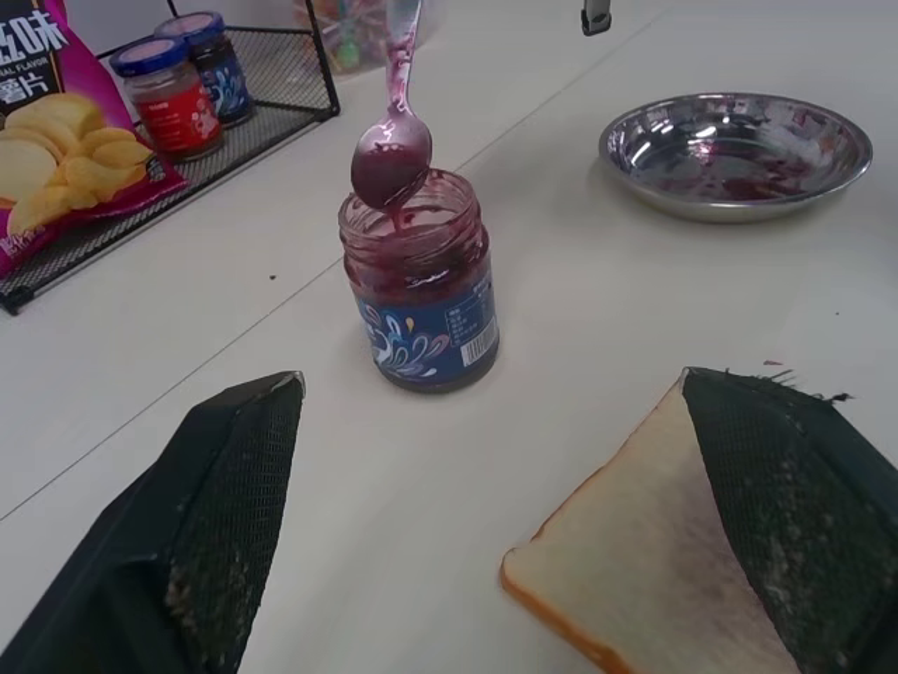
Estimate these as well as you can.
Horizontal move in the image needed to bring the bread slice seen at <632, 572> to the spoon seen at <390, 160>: left.
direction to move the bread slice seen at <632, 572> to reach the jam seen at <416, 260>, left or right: left
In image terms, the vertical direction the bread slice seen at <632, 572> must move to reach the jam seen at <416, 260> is up.
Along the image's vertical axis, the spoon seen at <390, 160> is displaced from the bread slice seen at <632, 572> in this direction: up.
